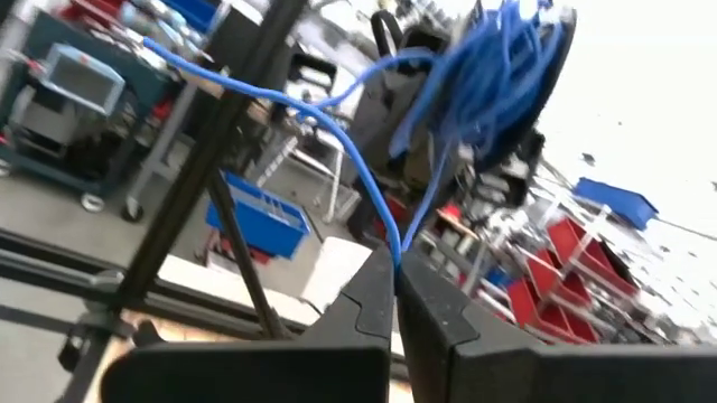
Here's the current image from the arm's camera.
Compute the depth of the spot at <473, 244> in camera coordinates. 3.99 m.
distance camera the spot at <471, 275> 2.36 m.
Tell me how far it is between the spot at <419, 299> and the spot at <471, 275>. 2.43 m.
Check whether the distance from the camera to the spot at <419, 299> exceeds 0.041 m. Yes.
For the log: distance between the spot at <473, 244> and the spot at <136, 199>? 3.21 m.
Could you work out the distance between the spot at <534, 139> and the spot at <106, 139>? 2.67 m.
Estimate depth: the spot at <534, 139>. 0.23 m.
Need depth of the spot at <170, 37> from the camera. 1.95 m.
